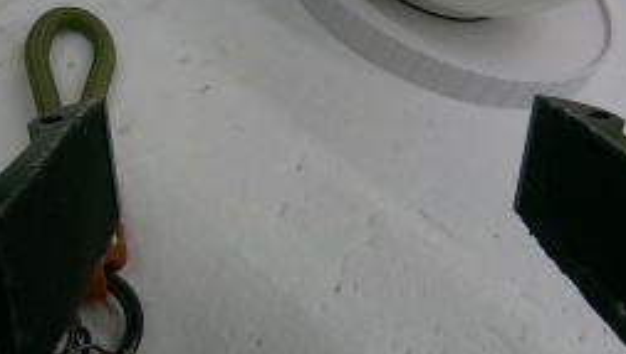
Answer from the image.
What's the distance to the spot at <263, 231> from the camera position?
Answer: 15.6 centimeters
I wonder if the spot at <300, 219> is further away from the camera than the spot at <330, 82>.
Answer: no
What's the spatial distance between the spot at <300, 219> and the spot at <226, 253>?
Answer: 2.6 centimeters
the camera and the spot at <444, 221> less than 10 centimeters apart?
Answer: no
